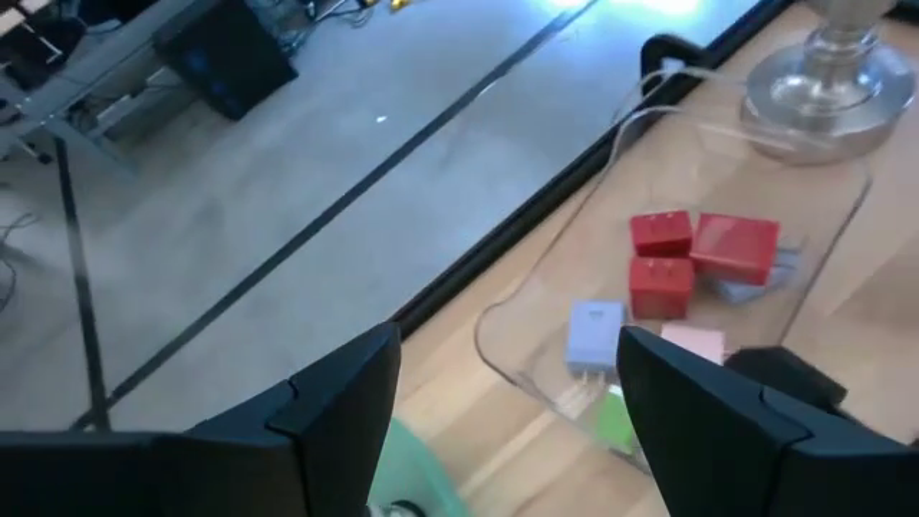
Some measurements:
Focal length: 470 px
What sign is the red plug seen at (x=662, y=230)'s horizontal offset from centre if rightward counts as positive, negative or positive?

positive

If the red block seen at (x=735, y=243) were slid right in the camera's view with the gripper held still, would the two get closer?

no

